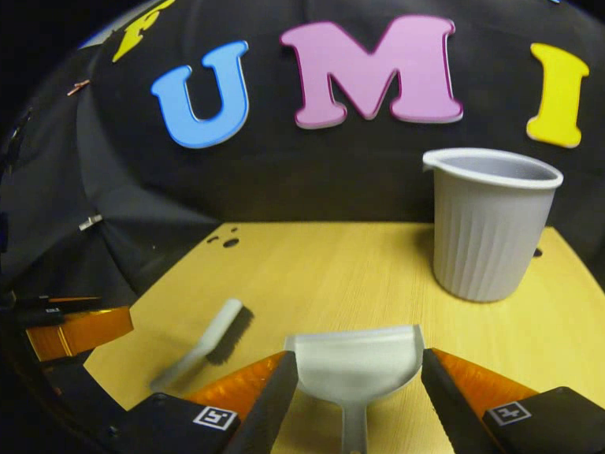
Q: i need the depth for the spot at pixel (455, 200)
Report lengths in cm.
A: ~30.4 cm
Q: The spot at pixel (164, 156) is how far from the camera (cm)?
A: ~76.6 cm
Q: When you look at this picture and think about how far things are from the camera, which would you say is nearer, the spot at pixel (504, 293) or the spot at pixel (440, 120)?
A: the spot at pixel (504, 293)
Q: Estimate the depth separation of the spot at pixel (426, 101) relative to the spot at pixel (552, 307). Report lengths in cm.
A: ~16.5 cm
